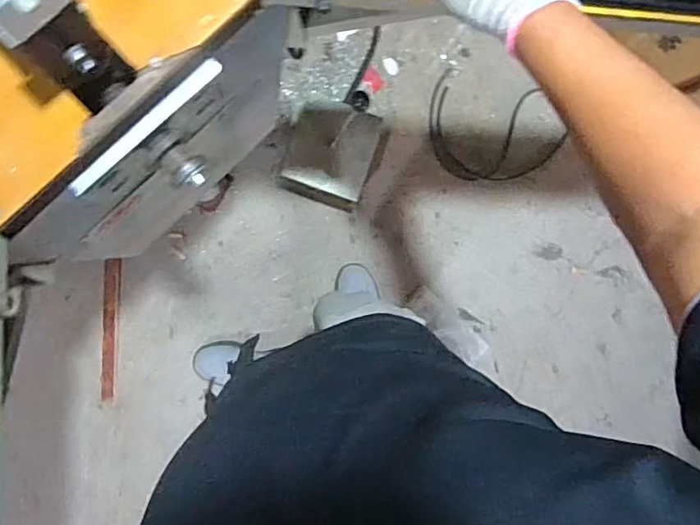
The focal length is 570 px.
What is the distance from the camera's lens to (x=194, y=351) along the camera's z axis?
143.9cm

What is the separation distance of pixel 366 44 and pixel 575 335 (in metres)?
0.969

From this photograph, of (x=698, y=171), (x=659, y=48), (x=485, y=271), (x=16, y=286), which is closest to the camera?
(x=698, y=171)

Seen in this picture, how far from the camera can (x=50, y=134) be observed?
0.554 metres

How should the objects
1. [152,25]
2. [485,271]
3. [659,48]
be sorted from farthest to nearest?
[485,271] → [659,48] → [152,25]

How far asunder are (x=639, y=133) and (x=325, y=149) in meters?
0.979

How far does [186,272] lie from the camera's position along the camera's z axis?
1.431 meters

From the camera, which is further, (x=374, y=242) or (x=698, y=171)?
(x=374, y=242)

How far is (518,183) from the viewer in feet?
5.141

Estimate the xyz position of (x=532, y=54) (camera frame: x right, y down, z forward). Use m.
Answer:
(0.150, -0.171, 0.472)

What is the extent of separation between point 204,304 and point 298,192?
0.378 metres

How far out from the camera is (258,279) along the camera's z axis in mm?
1467

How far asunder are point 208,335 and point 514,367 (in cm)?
83.7

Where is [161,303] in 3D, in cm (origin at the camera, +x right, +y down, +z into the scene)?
(-48.0, 10.3, 143.1)

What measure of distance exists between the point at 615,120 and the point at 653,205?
0.235 ft

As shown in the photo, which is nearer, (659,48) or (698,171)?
(698,171)

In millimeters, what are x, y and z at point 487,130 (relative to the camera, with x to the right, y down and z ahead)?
(374, -360, 1552)

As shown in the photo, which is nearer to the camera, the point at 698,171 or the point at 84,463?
the point at 698,171

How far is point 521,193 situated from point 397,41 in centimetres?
52.9

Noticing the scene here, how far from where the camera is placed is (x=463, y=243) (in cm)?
155.6

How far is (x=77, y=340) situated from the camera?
1.417 m

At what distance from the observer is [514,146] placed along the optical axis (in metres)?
1.559

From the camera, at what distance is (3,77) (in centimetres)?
52.9
